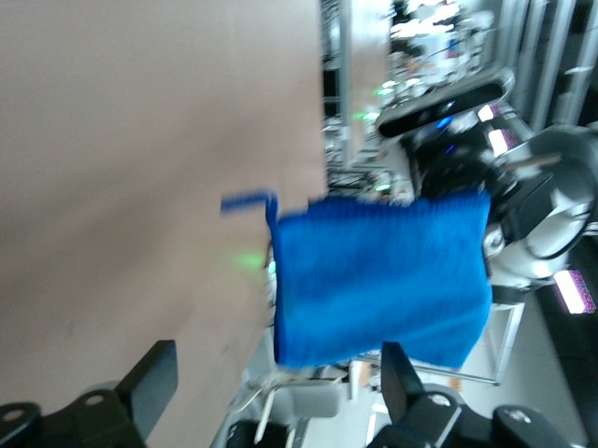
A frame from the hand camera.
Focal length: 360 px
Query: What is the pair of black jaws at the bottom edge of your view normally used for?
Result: Gripping and holding things
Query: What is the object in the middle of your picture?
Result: A towel or cloth
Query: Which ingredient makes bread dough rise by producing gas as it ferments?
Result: Yeast
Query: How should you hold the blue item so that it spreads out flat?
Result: Pinch two corners and pull gently
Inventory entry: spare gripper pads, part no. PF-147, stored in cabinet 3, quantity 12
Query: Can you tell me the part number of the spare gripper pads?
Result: PF-147
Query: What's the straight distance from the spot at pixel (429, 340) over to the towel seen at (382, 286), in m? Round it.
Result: Roughly 0.04 meters
